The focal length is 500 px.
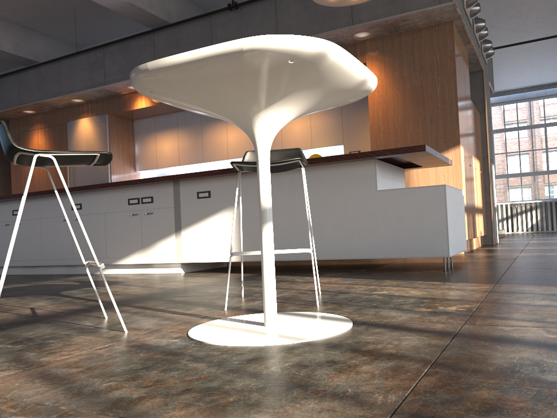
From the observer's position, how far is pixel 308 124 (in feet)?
23.8

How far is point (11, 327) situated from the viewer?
7.37 ft

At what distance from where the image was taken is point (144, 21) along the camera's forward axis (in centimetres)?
729

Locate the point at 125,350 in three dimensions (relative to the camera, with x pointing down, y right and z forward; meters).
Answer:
(0.46, -0.50, 1.65)

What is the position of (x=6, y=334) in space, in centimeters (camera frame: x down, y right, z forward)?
(51, -111, 209)

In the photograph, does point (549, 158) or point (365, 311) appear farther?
point (549, 158)

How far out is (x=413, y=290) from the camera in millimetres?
2736

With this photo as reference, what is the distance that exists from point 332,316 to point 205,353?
2.16 feet

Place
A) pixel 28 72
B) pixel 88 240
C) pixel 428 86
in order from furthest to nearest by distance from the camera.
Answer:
pixel 28 72
pixel 428 86
pixel 88 240

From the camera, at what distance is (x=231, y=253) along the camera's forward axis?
2.49 metres

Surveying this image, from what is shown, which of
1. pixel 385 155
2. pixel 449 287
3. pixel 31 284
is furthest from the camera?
pixel 31 284

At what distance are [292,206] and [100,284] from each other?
1.73 m

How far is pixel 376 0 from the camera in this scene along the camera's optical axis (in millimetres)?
5710

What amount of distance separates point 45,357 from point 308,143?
19.4ft

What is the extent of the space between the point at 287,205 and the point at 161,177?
1363mm

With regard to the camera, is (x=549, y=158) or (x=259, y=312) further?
(x=549, y=158)

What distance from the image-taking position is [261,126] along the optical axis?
1.87m

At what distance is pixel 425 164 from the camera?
4.48 m

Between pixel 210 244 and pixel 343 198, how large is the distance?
142cm

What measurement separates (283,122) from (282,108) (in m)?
0.09

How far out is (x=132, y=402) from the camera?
3.67 ft

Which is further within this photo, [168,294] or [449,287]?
[168,294]

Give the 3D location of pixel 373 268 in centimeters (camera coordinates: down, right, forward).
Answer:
(52, 84, 435)
